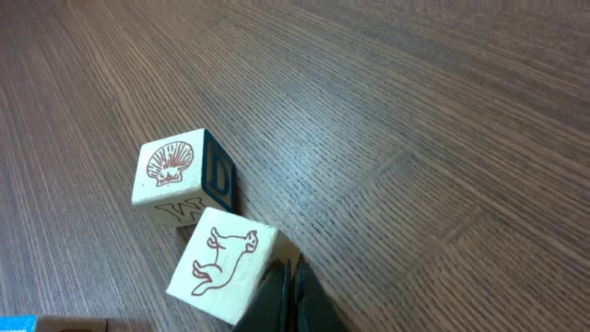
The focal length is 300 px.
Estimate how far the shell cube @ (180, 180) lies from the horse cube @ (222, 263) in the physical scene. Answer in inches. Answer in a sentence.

distance from the horse cube @ (222, 263) to the shell cube @ (180, 180) is roughly 1.5 inches

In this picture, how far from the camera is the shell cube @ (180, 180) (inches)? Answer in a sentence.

From where the picture was taken, the shell cube @ (180, 180) is about 4.5 inches away.

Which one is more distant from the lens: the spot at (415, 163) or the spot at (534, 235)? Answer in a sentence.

As for the spot at (415, 163) and the spot at (534, 235), the farther away is the spot at (415, 163).

